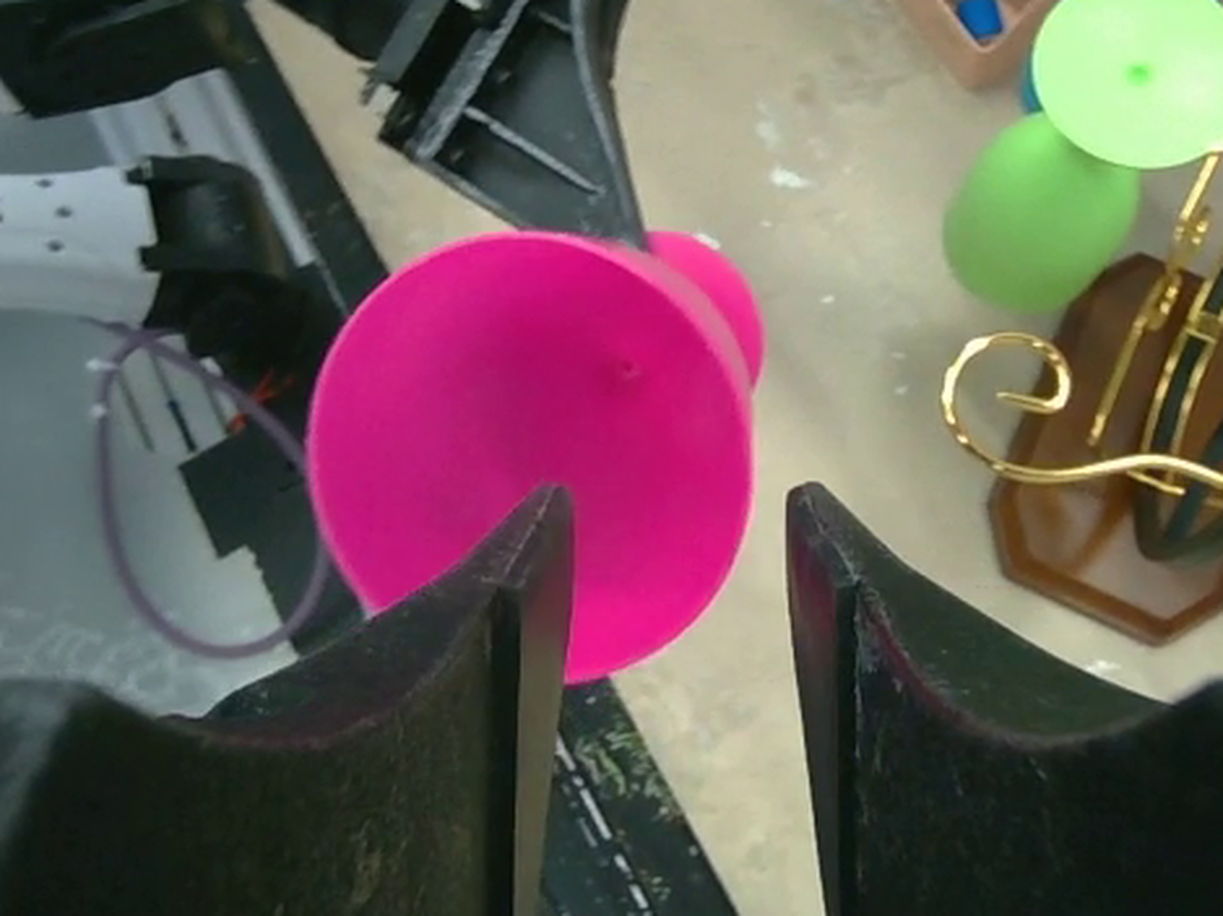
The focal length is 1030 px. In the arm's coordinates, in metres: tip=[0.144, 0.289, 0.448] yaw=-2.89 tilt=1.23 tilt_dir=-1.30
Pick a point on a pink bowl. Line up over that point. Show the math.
Pink bowl: pixel (508, 365)
Spot straight below the gripper: (695, 554)
Error right in the image ≈ -0.035 m
Error up in the image ≈ 0.035 m
Image right, in the arm's axes = (cos(yaw), sin(yaw)) = (cos(-2.89), sin(-2.89)) = (-0.969, -0.249)
Image up, in the arm's axes = (-sin(yaw), cos(yaw)) = (0.249, -0.969)
Move = error right × image right + error up × image up = -0.035 × (-0.969, -0.249) + 0.035 × (0.249, -0.969) = (0.043, -0.025) m
Goal = tip + move = (0.144, 0.289) + (0.043, -0.025) = (0.187, 0.264) m
Distance to move = √(0.043² + (-0.025)²) = 0.050 m
Already lined up (within 0.02 m)? 0.050 ≥ 0.02, so no
